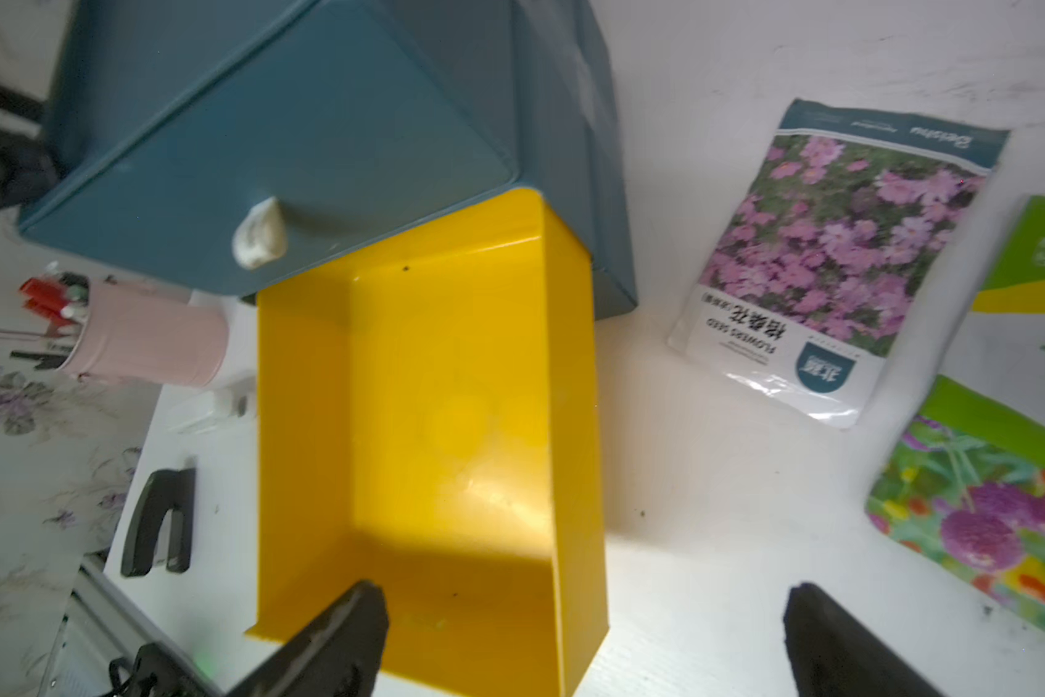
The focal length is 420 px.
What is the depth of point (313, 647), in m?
0.075
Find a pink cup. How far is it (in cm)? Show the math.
Position in the image: (150, 338)
Edges: (139, 378), (154, 295)
Size in the image = √((154 - 139)² + (378 - 295)²) = 84 px
True size ≈ 8.5 cm
Distance from the camera = focal length · true size / size in the image = 420 · 8.5 / 84 = 42.5 cm
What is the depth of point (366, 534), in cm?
27.3
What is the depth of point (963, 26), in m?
0.237
